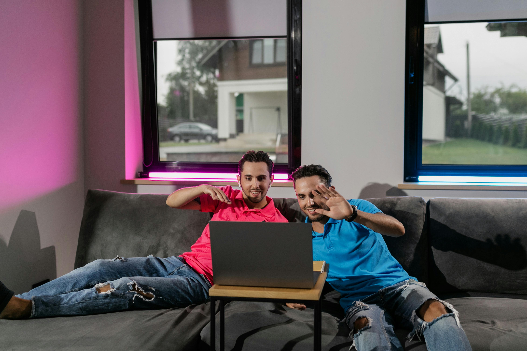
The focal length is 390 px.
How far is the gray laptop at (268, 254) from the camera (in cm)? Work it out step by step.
Edges: (211, 253), (312, 255)
True size ~ 31.5 cm
Size in pixels = sqrt((312 - 211)**2 + (255 - 253)**2) = 101 px
Depth = focal length * true size / size in pixels = 390 * 31.5 / 101 = 121.6 cm
